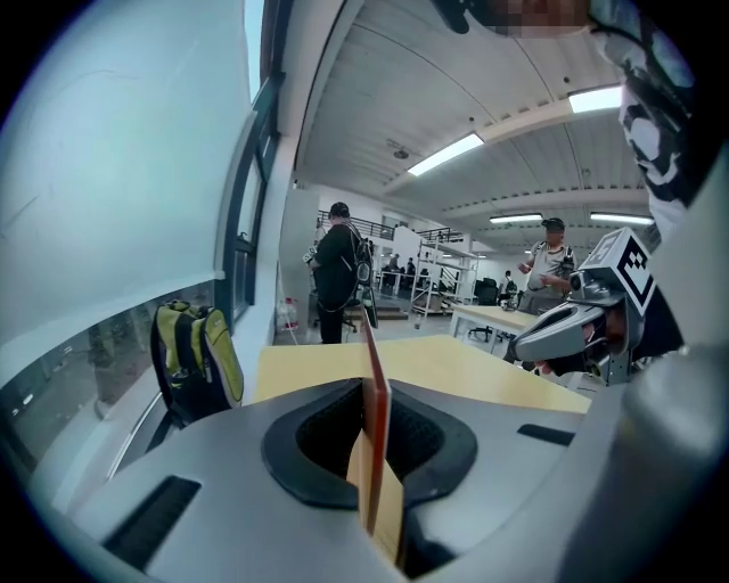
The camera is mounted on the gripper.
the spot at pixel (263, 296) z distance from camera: 1.83 m
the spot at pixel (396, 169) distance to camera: 2.65 m
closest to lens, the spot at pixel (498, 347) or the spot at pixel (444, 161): the spot at pixel (444, 161)
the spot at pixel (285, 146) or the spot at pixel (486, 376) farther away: the spot at pixel (285, 146)
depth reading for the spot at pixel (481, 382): 0.32 m
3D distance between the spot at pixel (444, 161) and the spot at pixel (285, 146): 2.02 m
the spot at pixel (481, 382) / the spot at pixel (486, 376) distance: 0.04 m
